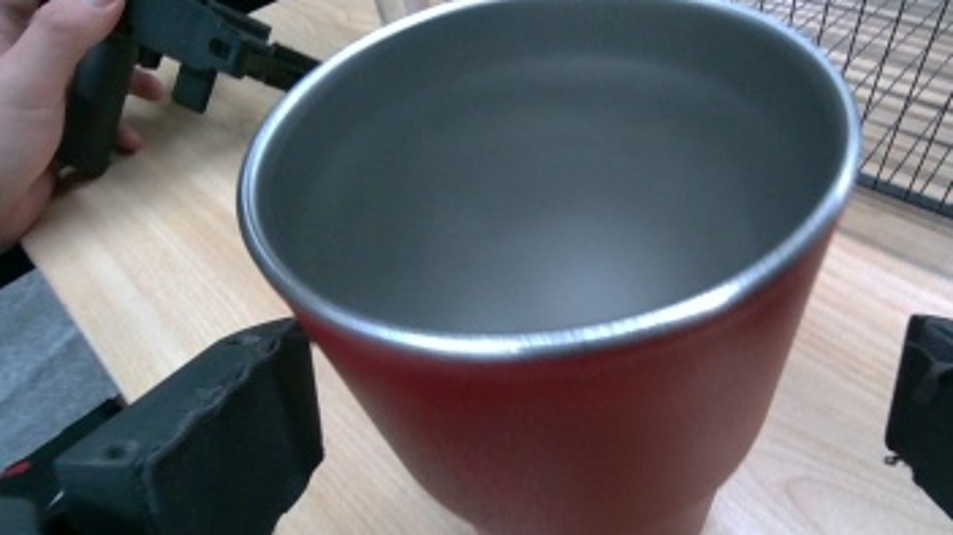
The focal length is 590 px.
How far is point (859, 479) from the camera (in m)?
0.18
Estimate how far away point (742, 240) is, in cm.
12.6
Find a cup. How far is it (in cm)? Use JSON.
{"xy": [547, 180], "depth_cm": 14.4}
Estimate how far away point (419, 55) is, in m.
0.12
